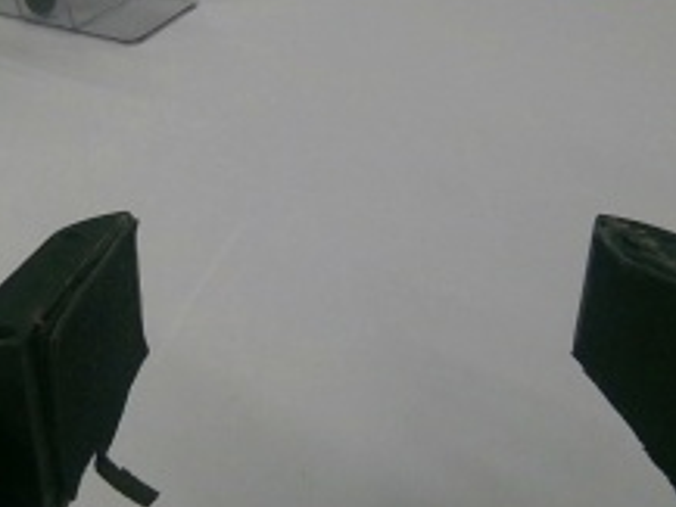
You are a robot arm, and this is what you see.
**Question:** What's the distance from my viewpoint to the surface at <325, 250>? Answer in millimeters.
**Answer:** 225

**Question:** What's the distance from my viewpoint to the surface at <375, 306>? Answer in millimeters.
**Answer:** 206

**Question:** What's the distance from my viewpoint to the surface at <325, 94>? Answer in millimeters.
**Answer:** 299

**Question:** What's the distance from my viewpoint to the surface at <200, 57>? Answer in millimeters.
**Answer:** 331

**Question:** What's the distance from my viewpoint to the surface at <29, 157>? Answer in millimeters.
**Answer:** 273

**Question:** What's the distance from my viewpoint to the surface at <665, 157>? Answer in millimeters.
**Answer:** 254

